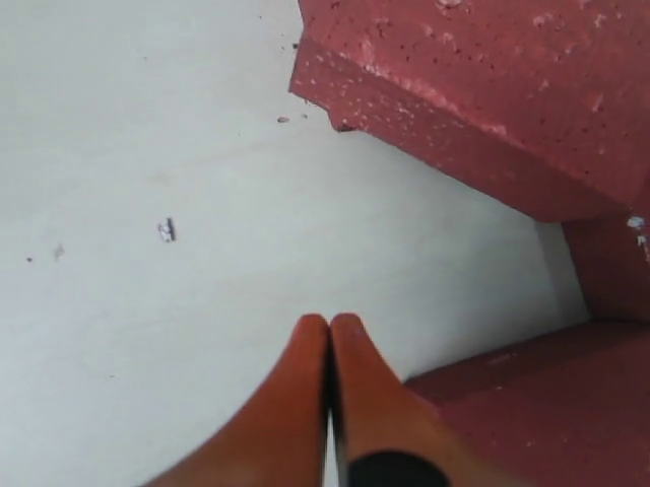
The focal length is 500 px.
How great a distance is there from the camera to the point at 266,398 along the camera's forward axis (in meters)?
0.081

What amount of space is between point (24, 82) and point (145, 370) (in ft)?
0.460

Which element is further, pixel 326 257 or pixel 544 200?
pixel 326 257

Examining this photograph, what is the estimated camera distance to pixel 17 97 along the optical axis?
22.6 cm

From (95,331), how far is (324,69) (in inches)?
5.89

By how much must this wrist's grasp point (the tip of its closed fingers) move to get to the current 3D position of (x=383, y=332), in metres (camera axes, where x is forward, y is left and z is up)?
(0.122, -0.027, -0.022)

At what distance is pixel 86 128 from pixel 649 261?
0.832 ft

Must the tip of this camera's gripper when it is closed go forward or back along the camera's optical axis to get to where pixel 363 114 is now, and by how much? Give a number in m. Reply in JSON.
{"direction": "forward", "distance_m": 0.064}

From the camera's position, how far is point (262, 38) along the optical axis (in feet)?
0.822

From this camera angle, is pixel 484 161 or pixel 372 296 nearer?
pixel 484 161

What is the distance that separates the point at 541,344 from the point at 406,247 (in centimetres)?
7.8

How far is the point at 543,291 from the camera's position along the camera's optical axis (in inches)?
10.19

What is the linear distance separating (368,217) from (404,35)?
10.9 cm

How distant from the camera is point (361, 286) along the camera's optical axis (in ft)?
0.795

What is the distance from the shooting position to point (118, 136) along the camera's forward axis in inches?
9.11

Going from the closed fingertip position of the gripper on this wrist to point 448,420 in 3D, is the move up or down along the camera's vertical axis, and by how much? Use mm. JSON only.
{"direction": "down", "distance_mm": 45}

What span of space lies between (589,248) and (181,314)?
0.650ft

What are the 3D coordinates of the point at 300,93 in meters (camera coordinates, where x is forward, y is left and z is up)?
(0.192, 0.009, 0.049)

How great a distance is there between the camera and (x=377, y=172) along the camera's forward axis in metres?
0.251

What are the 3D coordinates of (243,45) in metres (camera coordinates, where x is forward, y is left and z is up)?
(0.248, 0.040, 0.087)

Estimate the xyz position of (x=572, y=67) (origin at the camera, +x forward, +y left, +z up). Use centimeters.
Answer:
(16.2, -8.0, 4.9)

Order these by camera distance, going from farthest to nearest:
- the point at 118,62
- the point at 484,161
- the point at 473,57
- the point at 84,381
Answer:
1. the point at 118,62
2. the point at 84,381
3. the point at 484,161
4. the point at 473,57

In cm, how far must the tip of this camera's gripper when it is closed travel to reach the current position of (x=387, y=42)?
9.3

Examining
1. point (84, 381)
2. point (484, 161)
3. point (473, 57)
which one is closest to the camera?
point (473, 57)

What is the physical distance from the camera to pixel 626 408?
20.5 cm

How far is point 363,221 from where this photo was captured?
247mm

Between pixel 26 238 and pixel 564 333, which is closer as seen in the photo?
pixel 26 238
